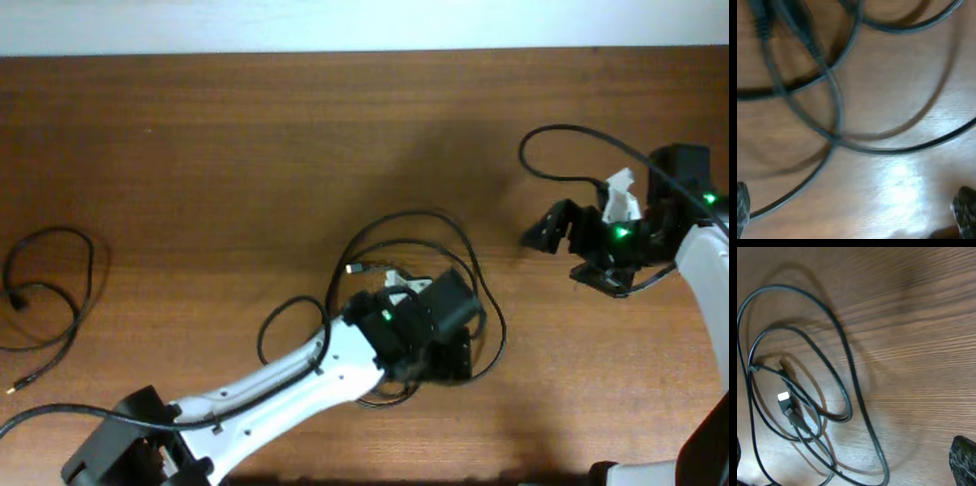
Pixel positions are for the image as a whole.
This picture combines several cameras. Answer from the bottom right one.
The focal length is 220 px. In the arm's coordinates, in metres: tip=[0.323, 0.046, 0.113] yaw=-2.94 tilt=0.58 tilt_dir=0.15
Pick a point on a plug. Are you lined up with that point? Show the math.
Plug: at (785, 405)
Where the gripper would land: (924, 360)
Error right in the image ≈ -0.185 m
Error up in the image ≈ -0.109 m
Image right, in the arm's axes = (cos(yaw), sin(yaw)) = (cos(-2.94), sin(-2.94)) = (-0.980, -0.200)
Image up, in the arm's axes = (-sin(yaw), cos(yaw)) = (0.200, -0.980)
Move = error right × image right + error up × image up = -0.185 × (-0.980, -0.200) + (-0.109) × (0.200, -0.980) = (0.159, 0.144) m
Goal = tip + move = (0.323, 0.046) + (0.159, 0.144) = (0.482, 0.190) m
Length of the move = √(0.159² + 0.144²) = 0.215 m
Lined up (within 0.02 m)? 0.215 ≥ 0.02, so no
